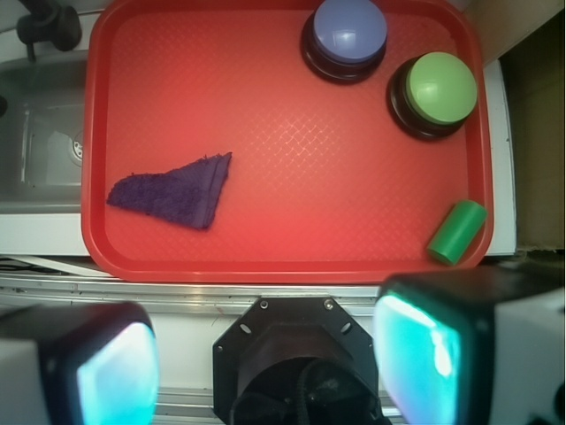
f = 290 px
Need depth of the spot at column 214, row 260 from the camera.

288 mm

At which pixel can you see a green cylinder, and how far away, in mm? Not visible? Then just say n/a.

column 457, row 231, 276 mm

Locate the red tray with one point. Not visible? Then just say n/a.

column 284, row 266

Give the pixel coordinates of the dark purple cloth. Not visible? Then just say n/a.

column 177, row 191

